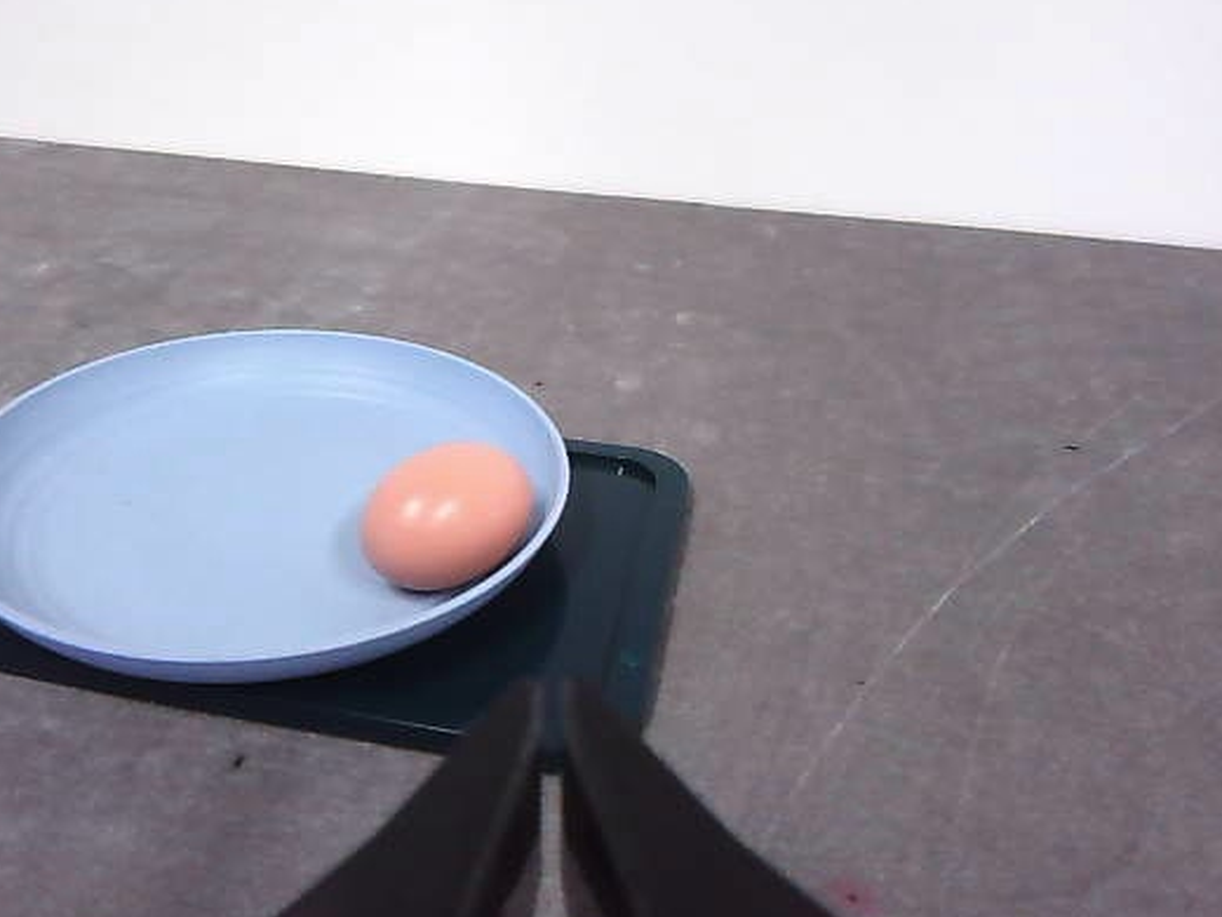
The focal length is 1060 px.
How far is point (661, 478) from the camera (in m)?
0.397
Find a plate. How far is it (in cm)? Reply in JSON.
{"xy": [153, 513], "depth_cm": 36.5}
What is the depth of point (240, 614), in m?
0.326
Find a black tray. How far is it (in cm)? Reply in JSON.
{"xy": [581, 614], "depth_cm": 33.5}
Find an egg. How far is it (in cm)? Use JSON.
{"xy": [450, 513], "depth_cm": 31.9}
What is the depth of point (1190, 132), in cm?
63.7
